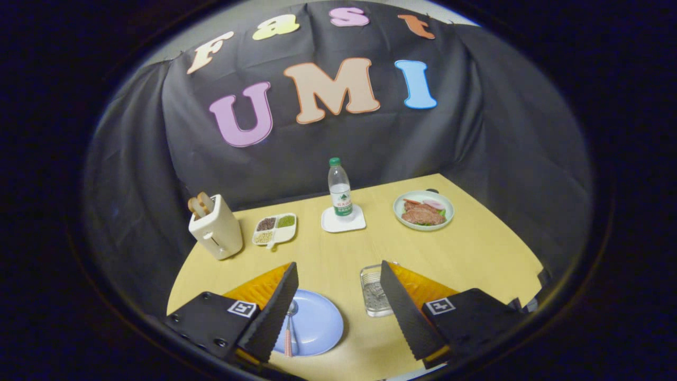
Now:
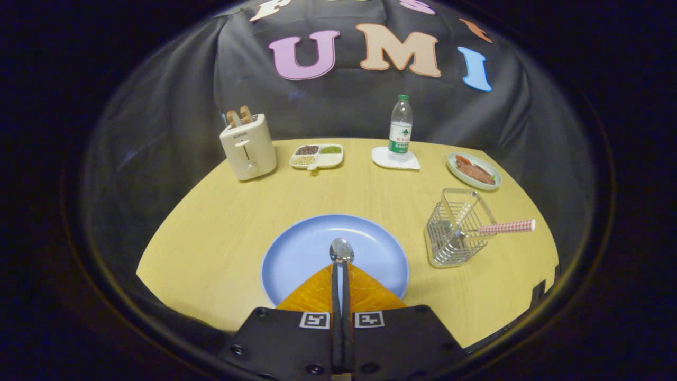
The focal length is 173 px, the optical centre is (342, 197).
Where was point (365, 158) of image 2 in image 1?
[316, 223]
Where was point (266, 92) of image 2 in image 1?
[219, 163]
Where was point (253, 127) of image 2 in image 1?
[213, 219]
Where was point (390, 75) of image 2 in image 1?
[328, 122]
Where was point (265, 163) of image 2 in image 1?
[233, 245]
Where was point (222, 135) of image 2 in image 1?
[190, 229]
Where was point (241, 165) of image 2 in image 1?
[214, 249]
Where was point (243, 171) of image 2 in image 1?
[217, 253]
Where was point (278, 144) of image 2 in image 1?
[242, 216]
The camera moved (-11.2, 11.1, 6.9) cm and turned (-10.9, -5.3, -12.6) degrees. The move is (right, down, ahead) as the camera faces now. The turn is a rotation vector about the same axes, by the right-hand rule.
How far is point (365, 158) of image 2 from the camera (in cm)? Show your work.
Match in image 1: (316, 223)
Lens distortion: too large to triangulate
Depth by eye ≈ 52.6 cm
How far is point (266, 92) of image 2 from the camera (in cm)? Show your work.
Match in image 1: (219, 163)
Lens distortion: too large to triangulate
Depth by eye ≈ 57.9 cm
